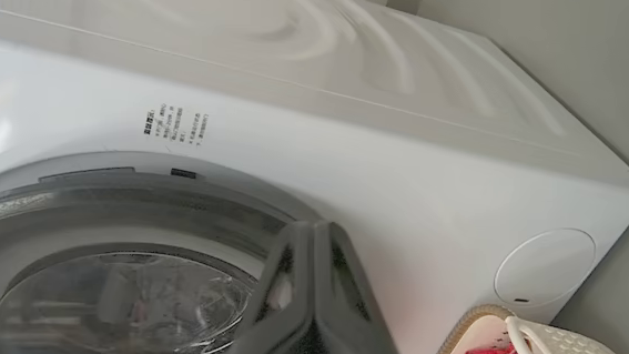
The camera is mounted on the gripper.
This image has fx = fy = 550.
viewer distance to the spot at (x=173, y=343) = 614 mm
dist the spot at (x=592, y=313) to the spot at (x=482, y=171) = 260 mm
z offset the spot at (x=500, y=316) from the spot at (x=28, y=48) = 173 mm
